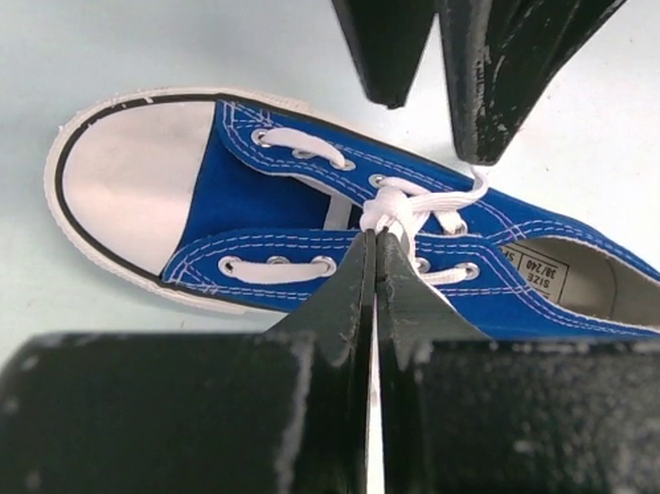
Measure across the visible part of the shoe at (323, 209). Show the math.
Physical size ≈ 21.5 cm
Opposite edges: (45, 182), (606, 237)
Size in the image = sqrt((606 - 45)^2 + (237 - 182)^2) = 564 px
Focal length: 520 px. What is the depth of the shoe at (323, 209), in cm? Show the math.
Distance from the camera = focal length * physical size / size in the image = 520 * 21.5 / 564 = 19.8 cm
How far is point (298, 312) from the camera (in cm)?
9.2
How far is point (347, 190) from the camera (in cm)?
18.3
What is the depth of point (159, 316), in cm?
21.9
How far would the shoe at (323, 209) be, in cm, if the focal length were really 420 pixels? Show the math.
Distance from the camera = focal length * physical size / size in the image = 420 * 21.5 / 564 = 16.0 cm
